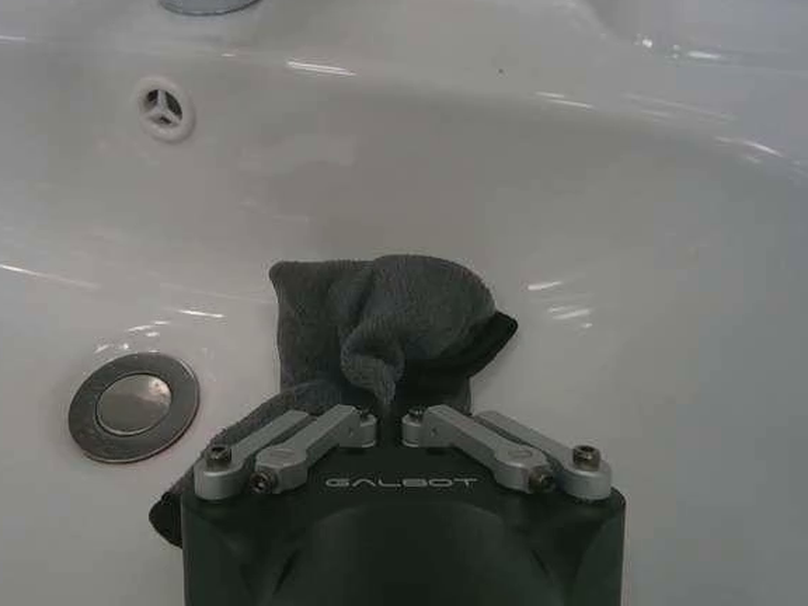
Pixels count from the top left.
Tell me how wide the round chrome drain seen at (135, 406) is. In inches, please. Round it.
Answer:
Around 2 in
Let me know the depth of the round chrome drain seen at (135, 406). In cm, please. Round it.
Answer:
Around 25 cm
